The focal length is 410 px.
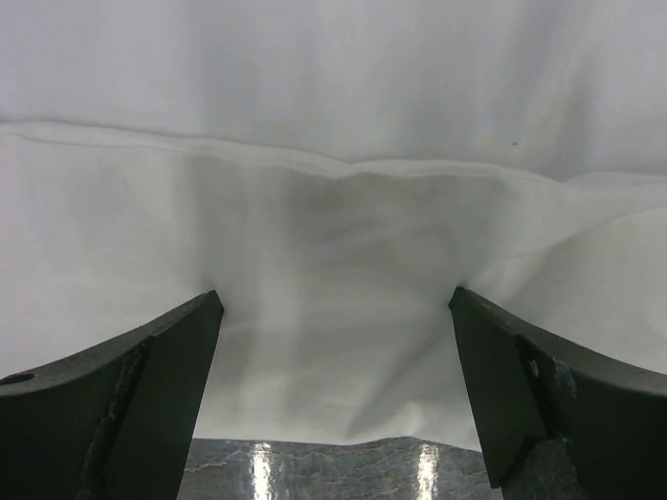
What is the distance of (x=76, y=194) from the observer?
0.141 metres

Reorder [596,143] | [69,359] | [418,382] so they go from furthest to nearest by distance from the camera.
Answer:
[418,382] > [596,143] > [69,359]

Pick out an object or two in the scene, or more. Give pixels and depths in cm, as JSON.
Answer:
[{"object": "white t-shirt", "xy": [334, 125], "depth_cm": 13.5}]

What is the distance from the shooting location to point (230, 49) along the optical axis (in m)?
0.131

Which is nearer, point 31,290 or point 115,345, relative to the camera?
point 115,345

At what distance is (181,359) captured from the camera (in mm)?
114

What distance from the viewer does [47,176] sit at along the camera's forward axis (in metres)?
0.141

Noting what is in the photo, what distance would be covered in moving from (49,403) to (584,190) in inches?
6.05

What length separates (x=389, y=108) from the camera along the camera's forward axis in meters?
0.134

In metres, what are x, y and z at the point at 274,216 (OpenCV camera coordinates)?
(-0.022, -0.012, 0.139)

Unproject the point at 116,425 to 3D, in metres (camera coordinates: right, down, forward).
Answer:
(-0.045, 0.035, 0.081)

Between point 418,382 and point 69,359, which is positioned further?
point 418,382

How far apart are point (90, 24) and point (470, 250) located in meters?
0.145

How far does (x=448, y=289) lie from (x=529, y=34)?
0.284 feet

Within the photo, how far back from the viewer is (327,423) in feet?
0.523

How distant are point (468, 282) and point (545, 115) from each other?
6.1 centimetres

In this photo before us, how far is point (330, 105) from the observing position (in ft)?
0.439

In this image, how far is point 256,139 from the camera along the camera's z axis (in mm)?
137
